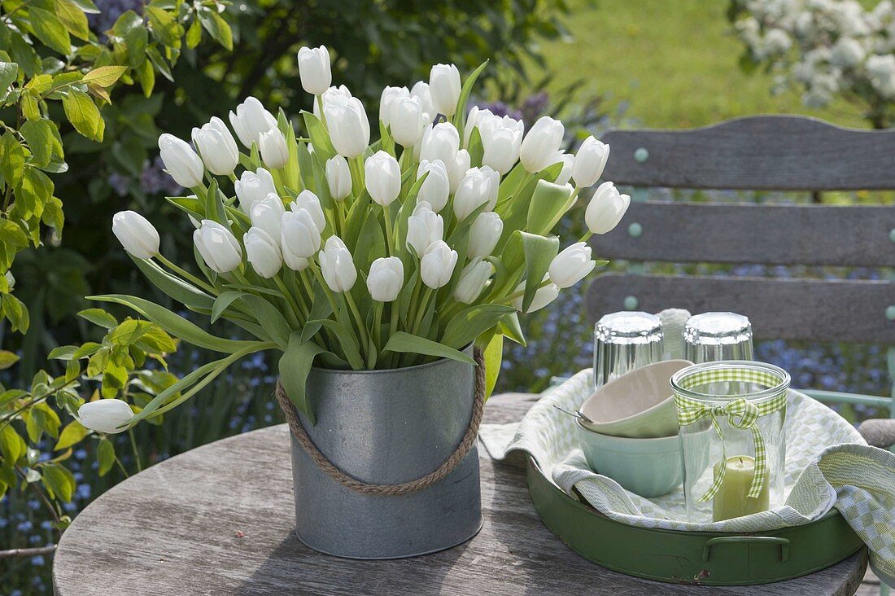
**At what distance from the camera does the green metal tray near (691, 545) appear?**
150.6 cm.

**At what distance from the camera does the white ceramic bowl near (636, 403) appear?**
170.2 cm.

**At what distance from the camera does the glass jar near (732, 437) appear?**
155.0 cm.

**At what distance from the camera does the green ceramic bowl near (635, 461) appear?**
163.7 cm.

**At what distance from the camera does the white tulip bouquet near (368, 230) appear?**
150.2 cm.

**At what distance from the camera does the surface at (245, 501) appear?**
173.8 cm.

